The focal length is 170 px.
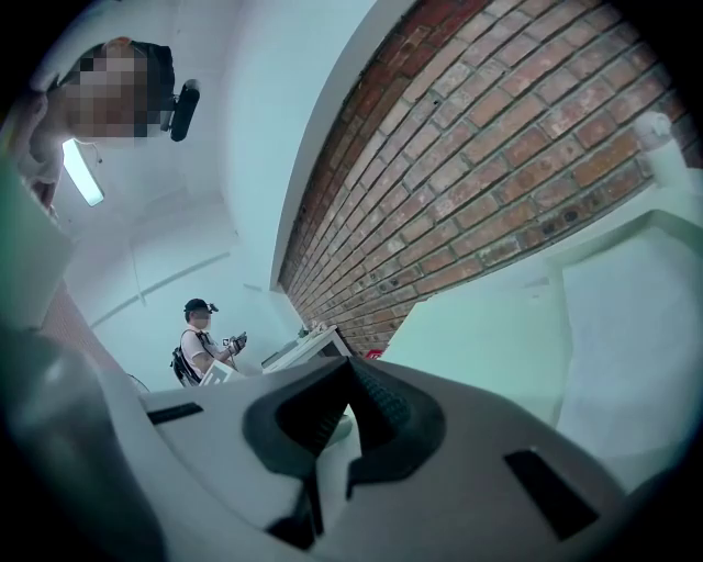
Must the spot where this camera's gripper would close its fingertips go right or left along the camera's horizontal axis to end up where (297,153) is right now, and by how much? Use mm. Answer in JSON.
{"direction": "left", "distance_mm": 190}

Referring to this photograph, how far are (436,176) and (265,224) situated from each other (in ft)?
3.342

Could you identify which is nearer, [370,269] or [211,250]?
[370,269]

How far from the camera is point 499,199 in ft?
0.945

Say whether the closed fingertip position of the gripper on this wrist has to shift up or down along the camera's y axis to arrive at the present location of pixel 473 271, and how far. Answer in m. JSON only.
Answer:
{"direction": "up", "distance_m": 0.065}

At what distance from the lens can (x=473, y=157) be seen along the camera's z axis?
28.6 centimetres

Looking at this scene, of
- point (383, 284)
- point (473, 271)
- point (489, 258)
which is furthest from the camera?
point (383, 284)

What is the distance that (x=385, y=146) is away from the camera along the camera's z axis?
1.391 ft

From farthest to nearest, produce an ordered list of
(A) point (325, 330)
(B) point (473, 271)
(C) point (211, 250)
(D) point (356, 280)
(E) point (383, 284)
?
1. (C) point (211, 250)
2. (A) point (325, 330)
3. (D) point (356, 280)
4. (E) point (383, 284)
5. (B) point (473, 271)

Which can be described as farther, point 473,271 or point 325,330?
point 325,330

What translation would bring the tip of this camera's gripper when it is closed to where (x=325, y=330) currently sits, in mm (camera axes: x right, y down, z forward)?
(-181, 337, 1032)

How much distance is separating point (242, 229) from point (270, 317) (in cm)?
103.6

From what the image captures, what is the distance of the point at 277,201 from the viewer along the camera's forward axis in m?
0.752

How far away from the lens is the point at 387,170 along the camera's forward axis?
0.459 metres

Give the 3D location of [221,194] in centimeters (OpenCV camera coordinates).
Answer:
(-194.4, -121.2, 194.8)

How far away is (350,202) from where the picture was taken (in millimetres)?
617

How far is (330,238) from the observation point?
2.648 feet

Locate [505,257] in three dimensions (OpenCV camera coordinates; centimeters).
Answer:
(38.3, -4.7, 32.5)

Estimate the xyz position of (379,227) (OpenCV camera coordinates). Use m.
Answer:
(0.098, -0.173, 0.576)

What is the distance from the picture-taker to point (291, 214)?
841 millimetres

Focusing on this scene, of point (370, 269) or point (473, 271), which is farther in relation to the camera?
point (370, 269)

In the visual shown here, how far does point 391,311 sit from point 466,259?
15.21 inches

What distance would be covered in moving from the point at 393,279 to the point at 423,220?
252 mm

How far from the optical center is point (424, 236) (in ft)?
1.544

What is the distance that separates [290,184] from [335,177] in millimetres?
196

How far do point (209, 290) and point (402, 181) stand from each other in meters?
2.175

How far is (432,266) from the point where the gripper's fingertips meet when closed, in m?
0.469
